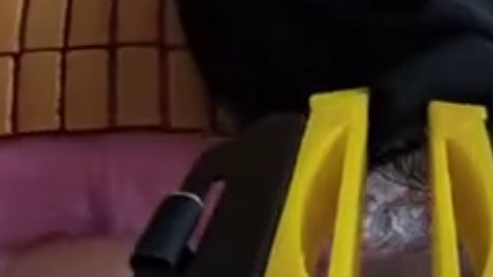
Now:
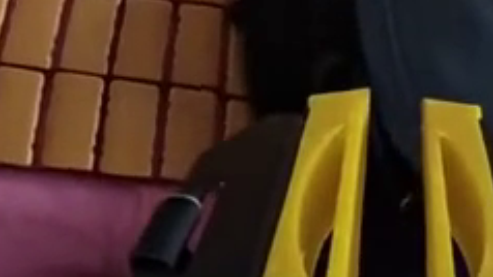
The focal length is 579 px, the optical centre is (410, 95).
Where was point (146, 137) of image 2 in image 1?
[101, 93]
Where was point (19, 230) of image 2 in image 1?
[11, 191]
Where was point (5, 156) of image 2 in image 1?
out of view
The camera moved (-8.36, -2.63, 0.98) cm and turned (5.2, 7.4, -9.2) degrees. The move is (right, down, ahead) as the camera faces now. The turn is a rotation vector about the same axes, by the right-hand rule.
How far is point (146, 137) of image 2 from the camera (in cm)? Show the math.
Same point in image 1: (101, 93)
Lens distortion: too large to triangulate
Estimated depth ≈ 27.0 cm
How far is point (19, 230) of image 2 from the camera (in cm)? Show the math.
Same point in image 1: (11, 191)
Lens distortion: too large to triangulate
Estimated depth ≈ 23.9 cm
